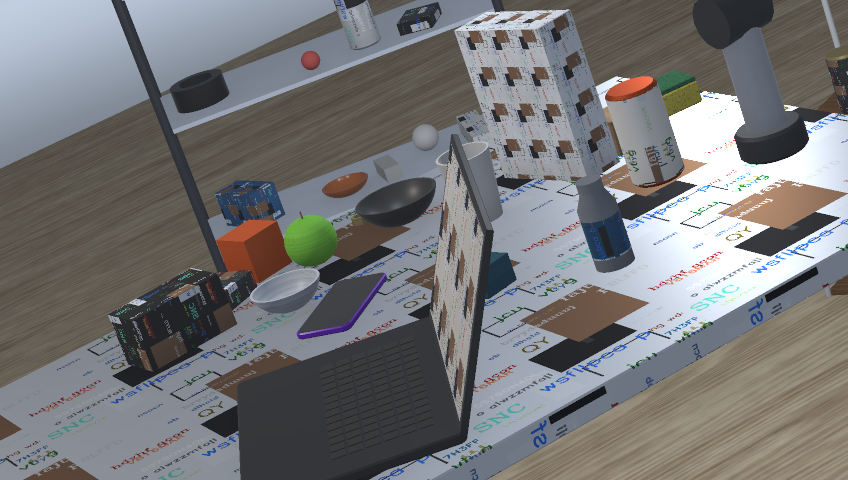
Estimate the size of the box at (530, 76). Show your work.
Real size ~ 22.4 cm
Edges: (509, 11), (564, 180)
Size in pixels = sqrt((564 - 509)**2 + (180 - 11)**2) = 178 px
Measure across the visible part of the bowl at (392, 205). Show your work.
Real size ~ 9.9 cm
Edges: (360, 216), (434, 192)
Size in pixels = sqrt((434 - 360)**2 + (216 - 192)**2) = 78 px
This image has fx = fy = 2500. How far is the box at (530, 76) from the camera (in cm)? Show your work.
Depth = focal length * real size / size in pixels = 2500 * 22.4 / 178 = 314.6 cm
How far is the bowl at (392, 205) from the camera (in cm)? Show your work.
Depth = focal length * real size / size in pixels = 2500 * 9.9 / 78 = 317.3 cm
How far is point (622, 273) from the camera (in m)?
2.80
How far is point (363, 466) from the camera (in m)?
2.52
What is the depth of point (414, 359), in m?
2.74
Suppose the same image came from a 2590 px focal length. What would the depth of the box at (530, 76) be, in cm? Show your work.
Depth = focal length * real size / size in pixels = 2590 * 22.4 / 178 = 325.9 cm
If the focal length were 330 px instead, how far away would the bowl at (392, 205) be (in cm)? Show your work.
Depth = focal length * real size / size in pixels = 330 * 9.9 / 78 = 41.9 cm
